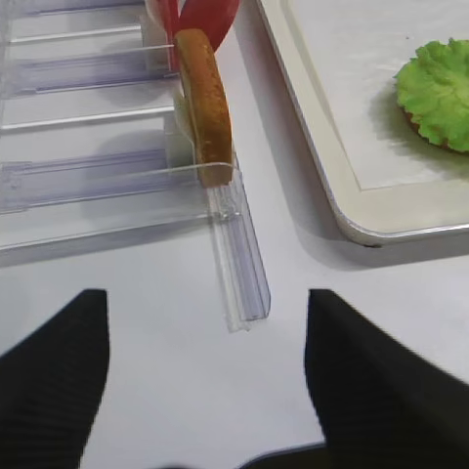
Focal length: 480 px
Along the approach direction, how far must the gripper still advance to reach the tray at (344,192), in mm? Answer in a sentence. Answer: Looking down the gripper's axis, the fingertips are behind the tray at (344,192) by 201 mm.
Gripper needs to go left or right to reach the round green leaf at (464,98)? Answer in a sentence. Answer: From the hand's current position, the round green leaf at (464,98) is to the right.
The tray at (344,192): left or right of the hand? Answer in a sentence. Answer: With the gripper as reference, the tray at (344,192) sits to the right.
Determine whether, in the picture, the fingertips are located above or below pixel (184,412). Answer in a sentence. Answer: In the picture, the fingertips are above pixel (184,412).
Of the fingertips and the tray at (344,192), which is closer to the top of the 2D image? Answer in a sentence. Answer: The tray at (344,192) is nearer the top of the 2D image than the fingertips.
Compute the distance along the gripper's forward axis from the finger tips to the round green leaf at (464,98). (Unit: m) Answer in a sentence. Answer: The fingertips would draw even with the round green leaf at (464,98) after a forward move of 0.254 m.
